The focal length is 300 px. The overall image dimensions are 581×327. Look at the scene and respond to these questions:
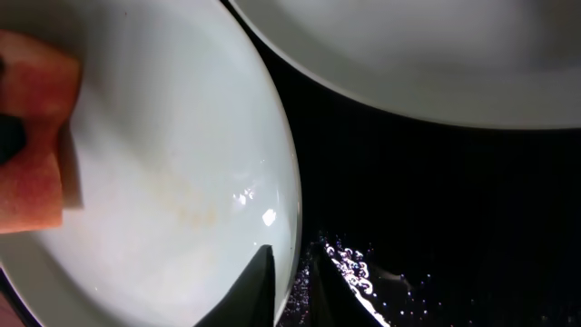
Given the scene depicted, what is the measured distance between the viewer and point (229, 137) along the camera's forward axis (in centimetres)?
11.1

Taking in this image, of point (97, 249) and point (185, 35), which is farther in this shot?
point (97, 249)

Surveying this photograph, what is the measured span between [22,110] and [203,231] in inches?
3.77

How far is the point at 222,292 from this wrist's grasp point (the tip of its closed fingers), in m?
0.045

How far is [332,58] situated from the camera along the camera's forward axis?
0.307 ft

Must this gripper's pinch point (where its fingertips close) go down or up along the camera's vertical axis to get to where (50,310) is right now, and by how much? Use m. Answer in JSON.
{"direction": "down", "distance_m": 0.042}

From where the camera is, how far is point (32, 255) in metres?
0.159

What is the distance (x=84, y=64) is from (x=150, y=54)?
0.131 feet

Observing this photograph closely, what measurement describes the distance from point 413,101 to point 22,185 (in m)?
0.167

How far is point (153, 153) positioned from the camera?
12.6cm

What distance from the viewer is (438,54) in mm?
87

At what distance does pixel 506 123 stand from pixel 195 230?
115 mm

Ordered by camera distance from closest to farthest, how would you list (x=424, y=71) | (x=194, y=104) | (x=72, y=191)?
1. (x=424, y=71)
2. (x=194, y=104)
3. (x=72, y=191)

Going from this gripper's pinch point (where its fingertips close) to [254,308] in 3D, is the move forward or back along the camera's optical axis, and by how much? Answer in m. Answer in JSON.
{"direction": "back", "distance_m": 0.037}

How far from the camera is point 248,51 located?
3.86 inches

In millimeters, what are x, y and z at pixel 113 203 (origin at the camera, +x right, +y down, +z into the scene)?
(-84, 20, 140)

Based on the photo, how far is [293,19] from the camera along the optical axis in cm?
9.7

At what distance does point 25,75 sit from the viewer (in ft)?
0.411

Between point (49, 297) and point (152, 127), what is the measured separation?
0.115 m

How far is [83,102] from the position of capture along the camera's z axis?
13.7 centimetres

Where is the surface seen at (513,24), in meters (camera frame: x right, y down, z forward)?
(0.061, -0.037, 0.079)

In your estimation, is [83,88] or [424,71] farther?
[83,88]

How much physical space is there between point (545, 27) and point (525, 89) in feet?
0.054

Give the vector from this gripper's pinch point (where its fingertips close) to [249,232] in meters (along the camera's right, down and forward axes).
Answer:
(-0.015, -0.007, 0.020)

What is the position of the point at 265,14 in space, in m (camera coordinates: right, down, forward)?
(-0.007, -0.048, 0.096)

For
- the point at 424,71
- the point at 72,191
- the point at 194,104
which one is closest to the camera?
the point at 424,71
